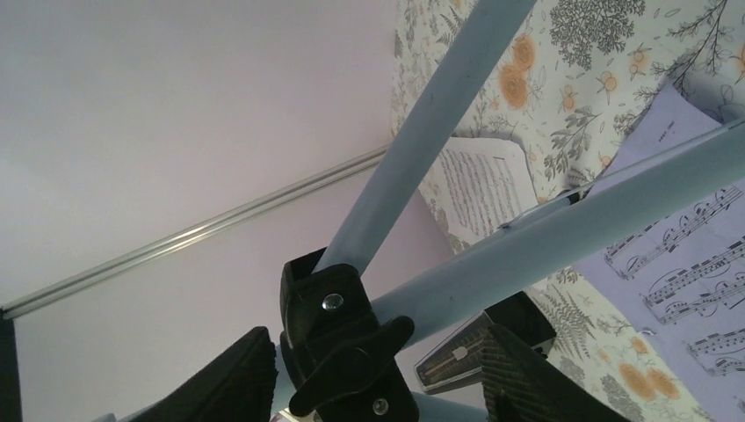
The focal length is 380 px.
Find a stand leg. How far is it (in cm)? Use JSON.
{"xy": [492, 24], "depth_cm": 9.9}
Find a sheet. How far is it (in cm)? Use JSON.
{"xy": [669, 272], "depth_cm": 30.2}
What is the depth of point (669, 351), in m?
0.33
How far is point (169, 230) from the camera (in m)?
0.84
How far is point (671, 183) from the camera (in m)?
0.14
